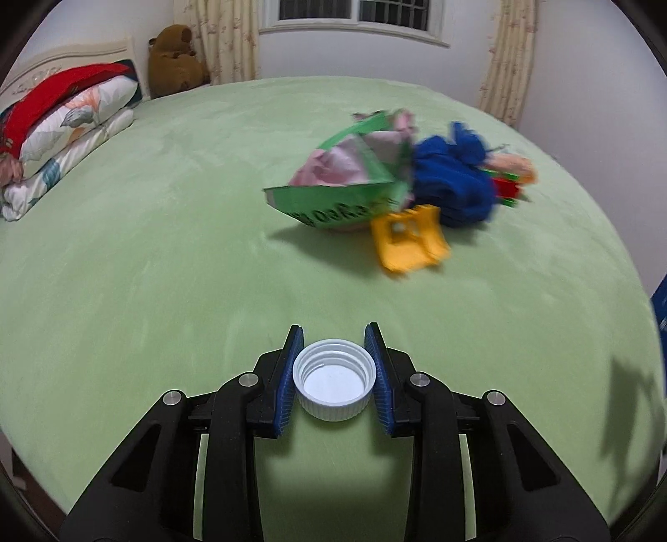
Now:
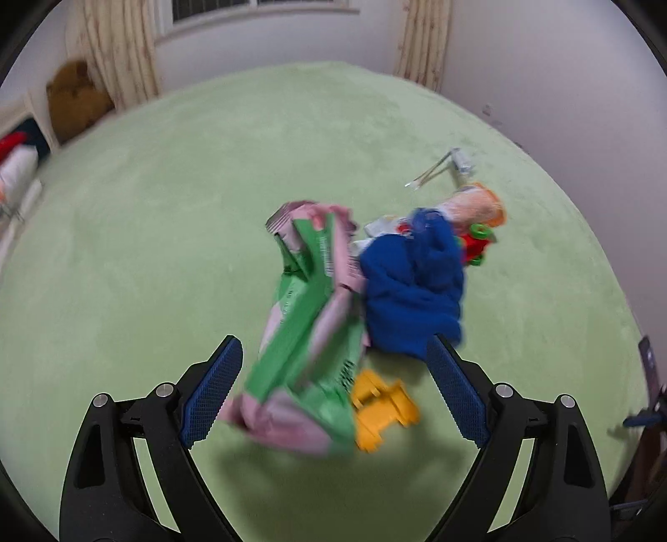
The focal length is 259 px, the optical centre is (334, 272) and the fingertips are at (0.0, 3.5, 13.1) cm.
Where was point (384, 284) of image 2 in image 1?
[430, 150]
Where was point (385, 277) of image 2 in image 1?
[431, 148]
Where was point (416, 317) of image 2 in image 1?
[449, 171]
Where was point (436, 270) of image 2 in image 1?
[468, 148]
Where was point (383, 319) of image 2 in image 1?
[426, 168]
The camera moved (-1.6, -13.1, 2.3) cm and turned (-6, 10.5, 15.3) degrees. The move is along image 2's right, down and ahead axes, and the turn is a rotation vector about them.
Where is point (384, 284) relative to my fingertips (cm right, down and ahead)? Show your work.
Match in image 1: (430, 150)
Lens distortion: too large to triangulate
Estimated depth: about 15.5 cm
Right of the camera = (x - centre x) * depth / focal length = (384 - 334) * 15.5 / 259 = 3.0 cm
Down from the camera = (y - centre y) * depth / focal length = (284 - 272) * 15.5 / 259 = 0.7 cm
Offset = (right, down, depth) - fingertips = (3.0, 0.7, 15.5) - (0.0, 3.5, 13.1) = (3.0, -2.8, 2.4) cm
Would closing now pinch that exact spot? no
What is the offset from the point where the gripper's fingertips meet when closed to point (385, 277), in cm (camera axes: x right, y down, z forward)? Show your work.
Match in image 1: (431, 148)
Lens distortion: too large to triangulate
Estimated depth: about 15.6 cm
Right of the camera = (x - centre x) * depth / focal length = (385 - 334) * 15.6 / 259 = 3.1 cm
Down from the camera = (y - centre y) * depth / focal length = (277 - 272) * 15.6 / 259 = 0.3 cm
Offset = (right, down, depth) - fingertips = (3.1, 0.3, 15.6) - (0.0, 3.5, 13.1) = (3.1, -3.2, 2.5) cm
Would closing now pinch that exact spot? no
